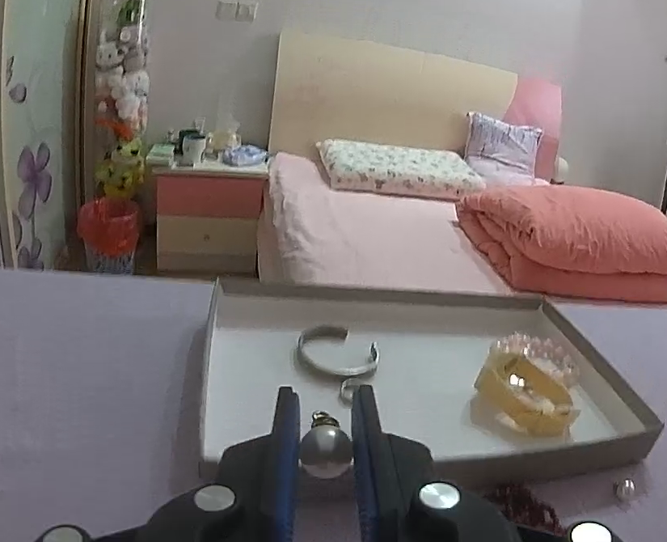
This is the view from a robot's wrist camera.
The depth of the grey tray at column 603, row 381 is 0.38 metres.
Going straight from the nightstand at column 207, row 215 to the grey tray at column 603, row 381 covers 1.80 metres.
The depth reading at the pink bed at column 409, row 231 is 1.60 metres.
